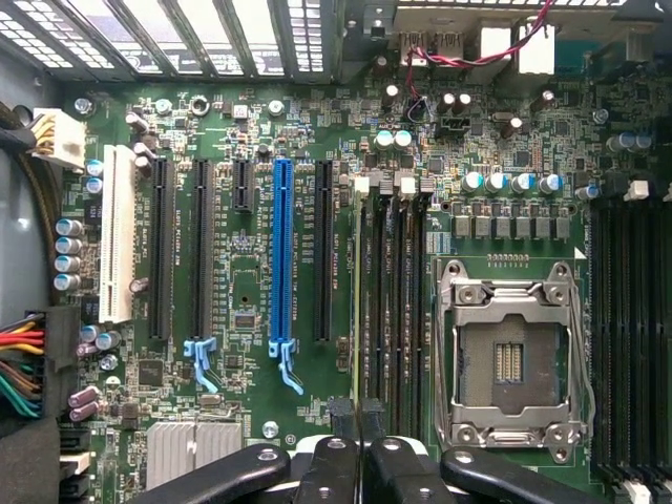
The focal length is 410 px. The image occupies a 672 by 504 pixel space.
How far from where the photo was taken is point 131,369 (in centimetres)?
20.9

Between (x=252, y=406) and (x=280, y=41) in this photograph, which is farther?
(x=252, y=406)

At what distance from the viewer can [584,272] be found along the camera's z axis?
0.702 ft

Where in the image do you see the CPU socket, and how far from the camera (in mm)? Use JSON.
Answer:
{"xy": [515, 358], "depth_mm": 210}

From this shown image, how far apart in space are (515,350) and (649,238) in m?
0.09

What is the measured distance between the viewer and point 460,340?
0.684 feet

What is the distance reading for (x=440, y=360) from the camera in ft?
0.68

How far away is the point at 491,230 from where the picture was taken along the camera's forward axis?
211mm

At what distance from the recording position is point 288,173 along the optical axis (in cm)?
20.4

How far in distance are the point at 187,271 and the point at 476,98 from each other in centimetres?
17.5

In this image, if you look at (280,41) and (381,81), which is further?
(381,81)

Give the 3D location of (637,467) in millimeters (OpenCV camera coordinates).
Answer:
(152, 106, 205)

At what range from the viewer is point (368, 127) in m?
0.21

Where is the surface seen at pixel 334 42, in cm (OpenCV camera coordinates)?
(0.0, -9.2, 17.6)

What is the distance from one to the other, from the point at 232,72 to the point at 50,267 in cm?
13.5

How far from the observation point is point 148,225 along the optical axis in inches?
8.36

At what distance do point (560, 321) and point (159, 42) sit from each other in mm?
230

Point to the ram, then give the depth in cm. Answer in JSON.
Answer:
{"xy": [356, 284], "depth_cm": 20.9}
